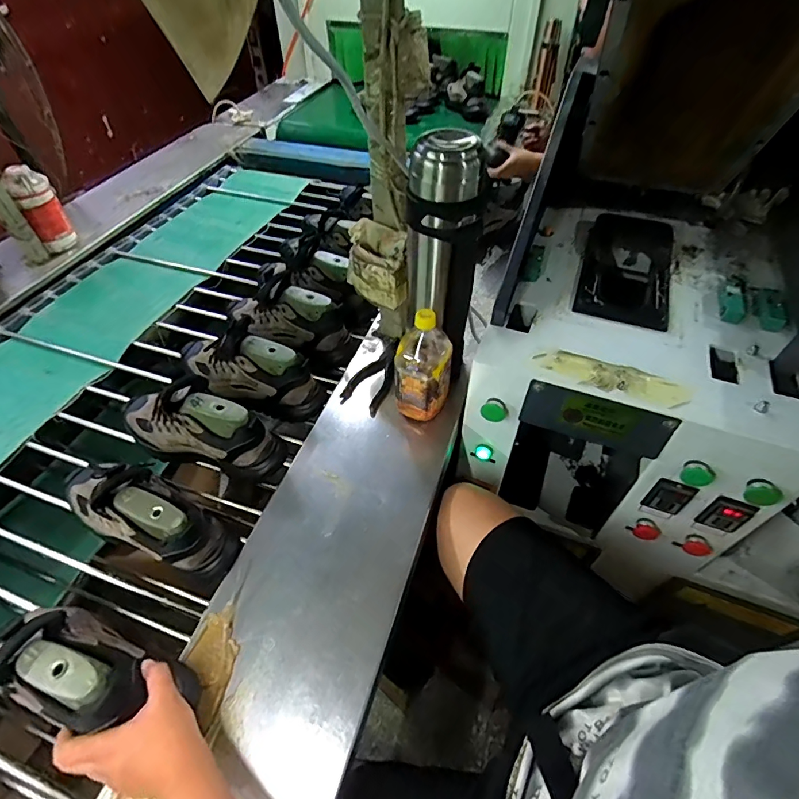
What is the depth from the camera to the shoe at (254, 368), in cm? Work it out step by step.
Edges: (199, 340), (310, 418)
Real size parallel to the image plane ≈ 25.4 cm
Size in pixels = √((310 - 199)² + (418 - 340)²) = 136 px
Focal length ≈ 450 px
Distance = focal length · real size / size in pixels = 450 · 25.4 / 136 = 84.0 cm
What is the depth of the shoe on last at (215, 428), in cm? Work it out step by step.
Edges: (133, 399), (275, 474)
Real size parallel to the image plane ≈ 26.9 cm
Size in pixels = √((275 - 133)² + (474 - 399)²) = 161 px
Distance = focal length · real size / size in pixels = 450 · 26.9 / 161 = 75.2 cm
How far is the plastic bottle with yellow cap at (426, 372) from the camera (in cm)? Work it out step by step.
Edges: (426, 308), (418, 422)
Real size parallel to the image plane ≈ 18.6 cm
Size in pixels = √((426 - 418)² + (422 - 308)²) = 114 px
Distance = focal length · real size / size in pixels = 450 · 18.6 / 114 = 73.4 cm
